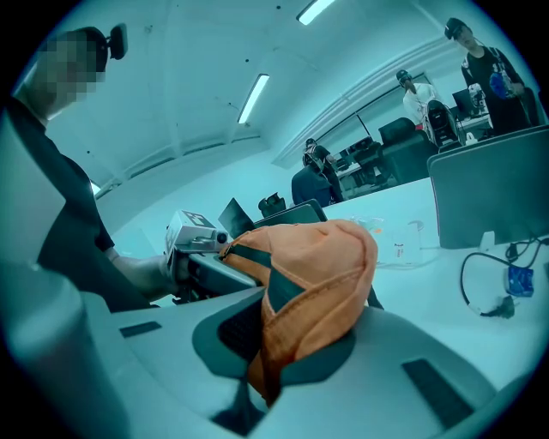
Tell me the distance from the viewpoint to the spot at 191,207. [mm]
2511 mm from the camera.
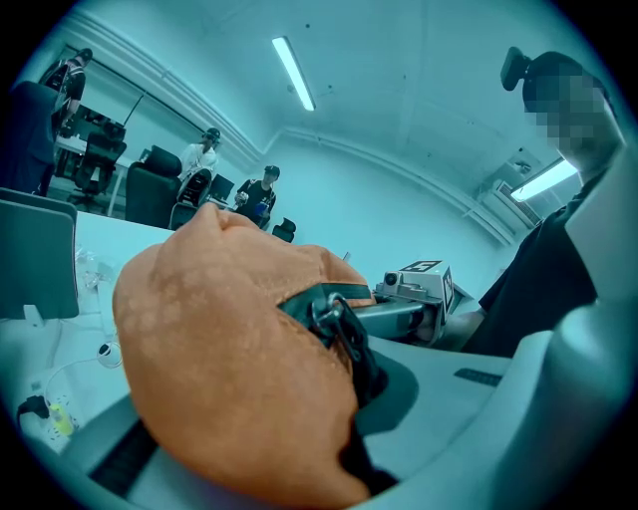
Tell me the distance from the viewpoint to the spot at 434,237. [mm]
1968 mm from the camera.
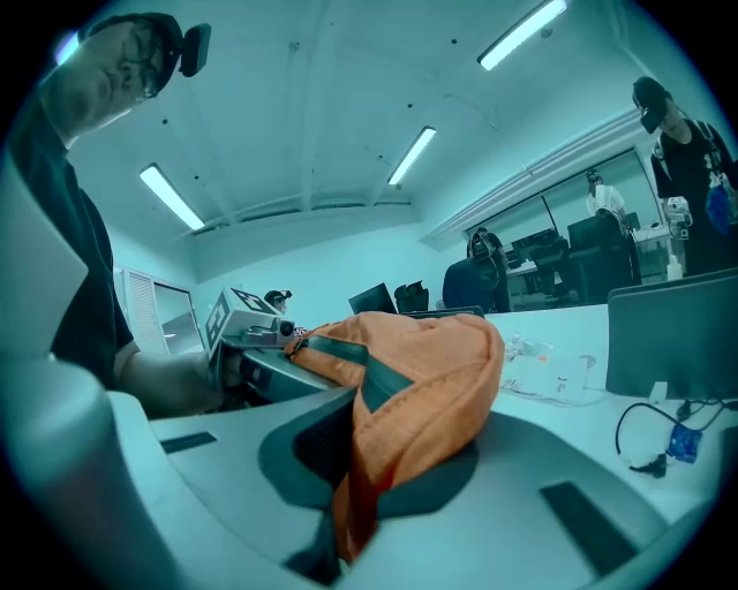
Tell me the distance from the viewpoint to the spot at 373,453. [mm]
68 mm from the camera.
